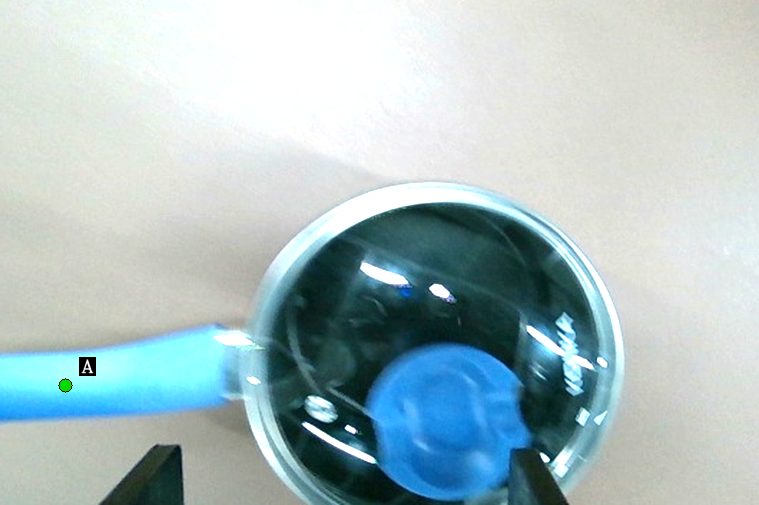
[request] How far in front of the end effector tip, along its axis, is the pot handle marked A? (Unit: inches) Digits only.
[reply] 2.8
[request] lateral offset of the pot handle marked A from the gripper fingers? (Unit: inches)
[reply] left: 5.0
